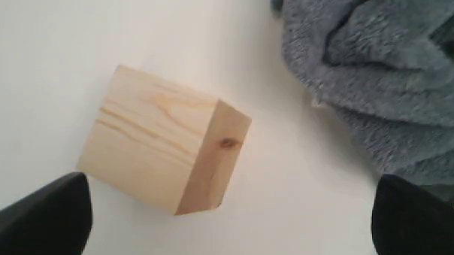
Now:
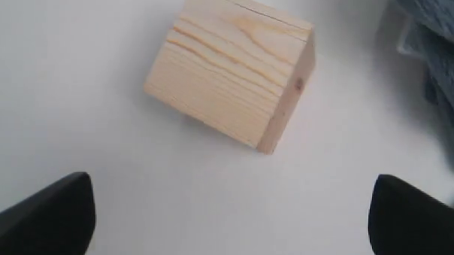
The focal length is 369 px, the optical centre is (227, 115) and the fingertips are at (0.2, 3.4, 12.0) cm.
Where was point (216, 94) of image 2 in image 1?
[139, 167]
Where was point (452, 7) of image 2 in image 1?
[331, 76]
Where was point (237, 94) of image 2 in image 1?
[157, 165]
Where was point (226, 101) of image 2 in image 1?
[148, 172]
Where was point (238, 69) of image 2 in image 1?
[157, 143]
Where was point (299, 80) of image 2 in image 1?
[225, 140]
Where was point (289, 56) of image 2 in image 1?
[199, 128]
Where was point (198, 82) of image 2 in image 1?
[124, 157]
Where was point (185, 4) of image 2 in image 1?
[110, 87]
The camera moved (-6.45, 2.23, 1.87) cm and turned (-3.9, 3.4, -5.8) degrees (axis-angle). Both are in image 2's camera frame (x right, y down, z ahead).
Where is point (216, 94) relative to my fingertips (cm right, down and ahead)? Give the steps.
Same point in image 1: (139, 167)
Lens distortion: small
With the camera's turn undone = (139, 167) rotated by (3.9, -3.4, 5.8) degrees = (113, 132)
Parallax in x = 113 - 216 = -103 px
Pixels from centre = 113 - 227 = -114 px
Depth = (focal length * move right - pixels from centre * move ahead) / parallax = (369 * (-6.45) - (-114) * 1.87) / (-103) = (-2380.05 - (-213.18)) / (-103) = -2166.87 / (-103) = 21.0 cm
Right of the camera = (x - centre x) * depth / focal length = (216 - 227) * 21.0 / 369 = -0.6 cm
Down from the camera = (y - centre y) * depth / focal length = (94 - 115) * 21.0 / 369 = -1.2 cm
Offset = (right, down, depth) - fingertips = (-0.6, -1.2, 21.0) - (0.2, 3.4, 12.0) = (-0.8, -4.6, 9.0) cm
Is that point where the fingertips would close? no
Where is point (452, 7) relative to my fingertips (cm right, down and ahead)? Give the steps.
Same point in image 1: (331, 76)
Lens distortion: small
With the camera's turn undone = (331, 76) rotated by (3.9, -3.4, 5.8) degrees = (313, 61)
Parallax in x = 313 - 452 = -139 px
Pixels from centre = 313 - 227 = 86 px
Depth = (focal length * move right - pixels from centre * move ahead) / parallax = (369 * (-6.45) - 86 * 1.87) / (-139) = (-2380.05 - 160.82) / (-139) = -2540.87 / (-139) = 18.3 cm
Right of the camera: about 11.0 cm
Down from the camera: about -5.3 cm
Offset = (right, down, depth) - fingertips = (11.0, -5.3, 18.3) - (0.2, 3.4, 12.0) = (10.8, -8.7, 6.3) cm
Is that point where the fingertips would close? no
